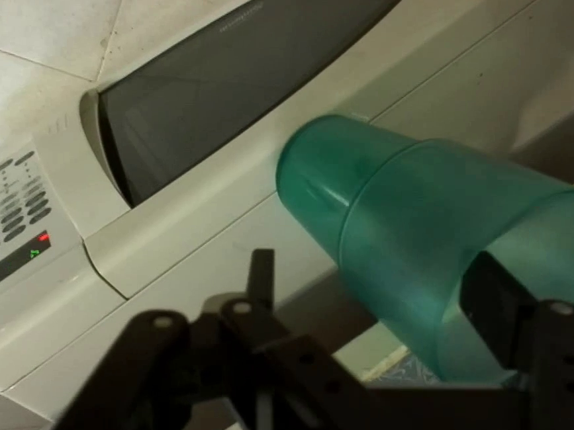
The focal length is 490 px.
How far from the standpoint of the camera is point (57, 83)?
43.5 centimetres

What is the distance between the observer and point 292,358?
3.71 inches

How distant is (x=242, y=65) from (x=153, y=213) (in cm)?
15.5

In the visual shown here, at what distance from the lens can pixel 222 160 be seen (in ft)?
0.881

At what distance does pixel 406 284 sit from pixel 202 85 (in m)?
0.246

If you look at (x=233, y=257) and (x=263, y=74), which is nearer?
(x=233, y=257)

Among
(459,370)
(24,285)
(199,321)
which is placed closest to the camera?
(199,321)

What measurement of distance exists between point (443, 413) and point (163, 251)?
19.7cm

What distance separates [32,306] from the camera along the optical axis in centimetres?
24.4

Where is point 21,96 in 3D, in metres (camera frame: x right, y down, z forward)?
(-0.234, -0.105, 0.425)

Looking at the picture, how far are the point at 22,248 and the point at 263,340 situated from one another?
235 mm

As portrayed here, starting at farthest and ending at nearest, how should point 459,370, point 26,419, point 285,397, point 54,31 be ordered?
point 26,419
point 54,31
point 459,370
point 285,397

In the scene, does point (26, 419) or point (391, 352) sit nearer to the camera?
point (391, 352)

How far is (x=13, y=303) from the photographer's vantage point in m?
0.251

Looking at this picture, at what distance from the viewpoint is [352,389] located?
0.085m

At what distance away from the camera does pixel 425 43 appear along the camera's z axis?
28.9 centimetres

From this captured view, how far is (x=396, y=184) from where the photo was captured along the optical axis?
0.200 m

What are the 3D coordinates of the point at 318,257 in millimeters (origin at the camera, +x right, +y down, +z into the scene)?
(20, 28, 321)

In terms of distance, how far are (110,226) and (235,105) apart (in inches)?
4.62

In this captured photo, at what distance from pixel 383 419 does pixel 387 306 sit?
0.123 meters

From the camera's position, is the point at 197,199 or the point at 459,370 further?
the point at 197,199

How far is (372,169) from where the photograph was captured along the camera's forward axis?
0.214 metres

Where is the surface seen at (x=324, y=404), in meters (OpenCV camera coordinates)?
(0.006, 0.032, 0.081)
